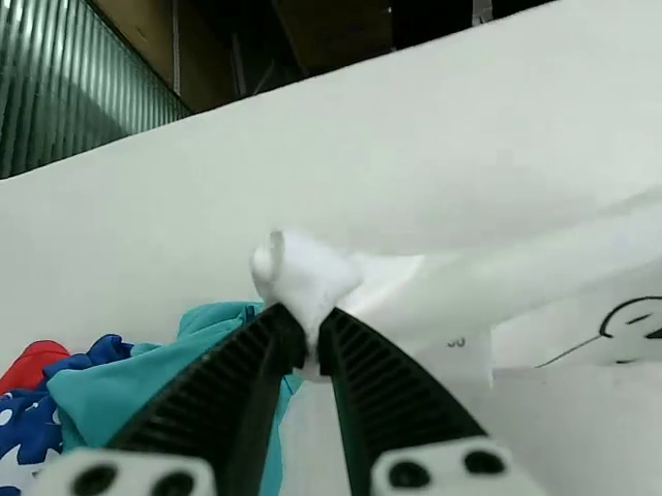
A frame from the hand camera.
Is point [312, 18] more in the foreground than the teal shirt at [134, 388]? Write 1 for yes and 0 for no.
0
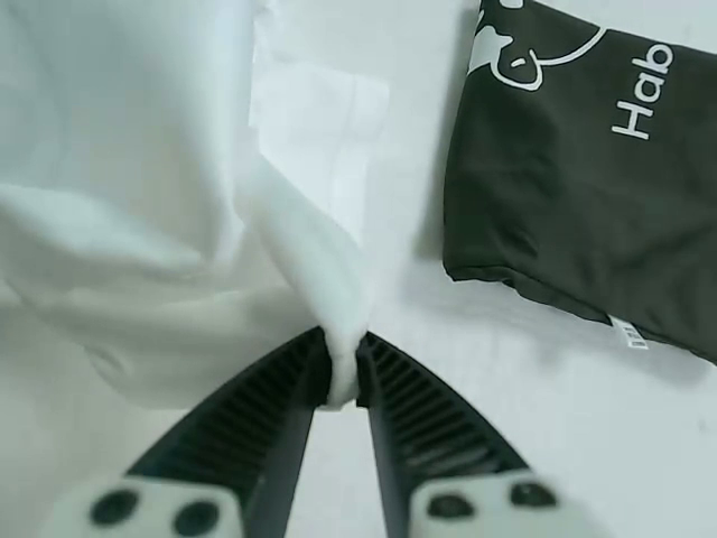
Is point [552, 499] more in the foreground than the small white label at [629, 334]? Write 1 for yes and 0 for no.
1
